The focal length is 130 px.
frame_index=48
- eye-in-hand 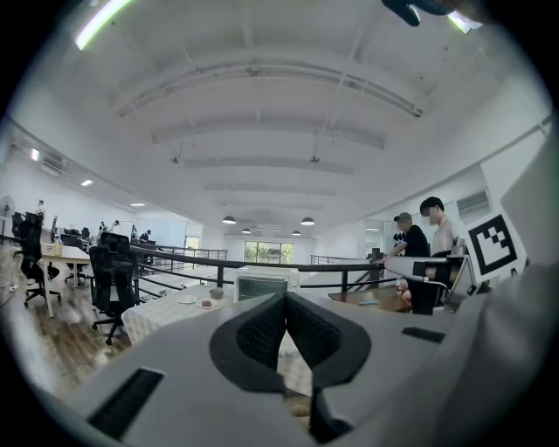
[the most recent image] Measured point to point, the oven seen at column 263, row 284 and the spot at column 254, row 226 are 21.4 ft apart.
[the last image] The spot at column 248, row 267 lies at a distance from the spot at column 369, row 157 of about 13.1 ft.
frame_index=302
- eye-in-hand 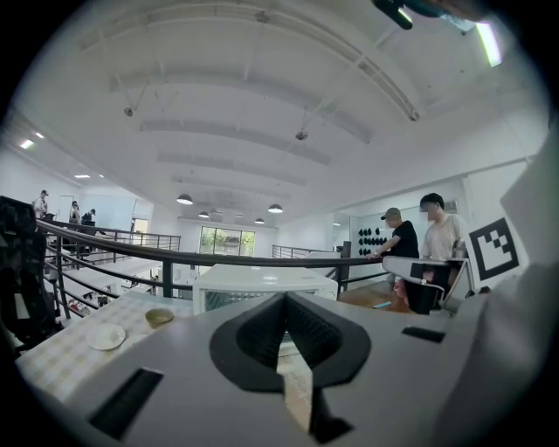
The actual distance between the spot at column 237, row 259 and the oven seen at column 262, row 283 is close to 1.8 ft.
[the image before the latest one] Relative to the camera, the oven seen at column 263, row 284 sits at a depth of 2.6 ft.
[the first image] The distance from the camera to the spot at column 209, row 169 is 13.0 ft.
